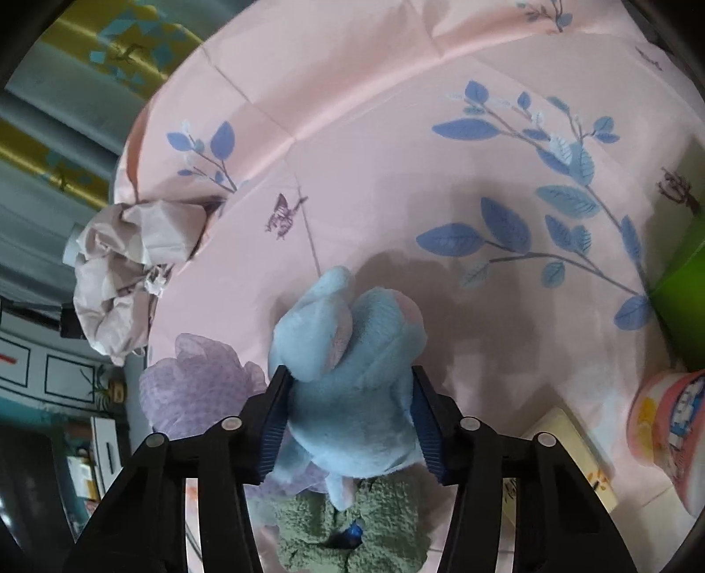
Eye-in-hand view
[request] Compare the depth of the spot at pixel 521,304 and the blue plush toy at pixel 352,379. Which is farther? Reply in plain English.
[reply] The spot at pixel 521,304 lies farther out.
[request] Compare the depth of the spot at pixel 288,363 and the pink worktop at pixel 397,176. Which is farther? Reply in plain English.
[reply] The pink worktop at pixel 397,176 lies farther out.
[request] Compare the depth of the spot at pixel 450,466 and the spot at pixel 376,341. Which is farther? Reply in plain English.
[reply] The spot at pixel 376,341 lies farther out.
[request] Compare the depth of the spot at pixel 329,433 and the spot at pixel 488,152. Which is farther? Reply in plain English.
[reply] The spot at pixel 488,152 lies farther out.
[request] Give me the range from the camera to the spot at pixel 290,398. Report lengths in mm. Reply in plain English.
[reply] The depth is 98 mm.
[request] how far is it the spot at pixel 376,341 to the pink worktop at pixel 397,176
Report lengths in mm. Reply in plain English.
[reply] That's roughly 157 mm.
